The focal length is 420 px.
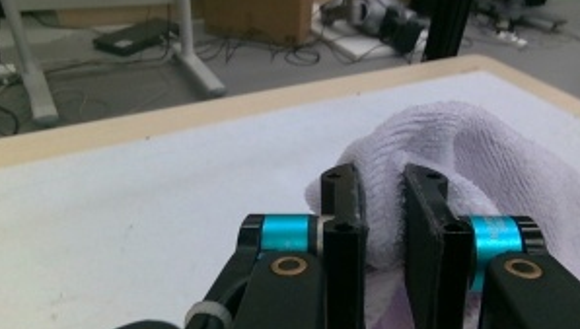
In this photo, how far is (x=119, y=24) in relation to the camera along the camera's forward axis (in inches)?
89.43

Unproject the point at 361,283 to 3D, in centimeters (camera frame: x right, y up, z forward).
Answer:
(1.3, -2.2, 7.8)

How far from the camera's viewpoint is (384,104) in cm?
40.4

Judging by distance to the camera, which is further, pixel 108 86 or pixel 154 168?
pixel 108 86

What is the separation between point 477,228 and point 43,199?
0.27m

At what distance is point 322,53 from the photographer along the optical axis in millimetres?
2246

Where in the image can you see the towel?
(528, 182)

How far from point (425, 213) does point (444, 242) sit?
0.01 meters

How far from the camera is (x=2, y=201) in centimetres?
27.1

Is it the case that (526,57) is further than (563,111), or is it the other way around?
(526,57)

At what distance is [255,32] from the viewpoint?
2.29m

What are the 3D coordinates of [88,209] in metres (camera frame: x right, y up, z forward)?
(-0.119, -0.027, 0.267)

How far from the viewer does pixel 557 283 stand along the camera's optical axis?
2.38 inches

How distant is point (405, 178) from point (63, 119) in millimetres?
1667

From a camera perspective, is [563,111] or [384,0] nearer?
[563,111]

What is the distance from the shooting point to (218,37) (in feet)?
7.55

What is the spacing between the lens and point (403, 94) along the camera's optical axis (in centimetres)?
42.6

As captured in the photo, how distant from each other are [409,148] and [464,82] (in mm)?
389
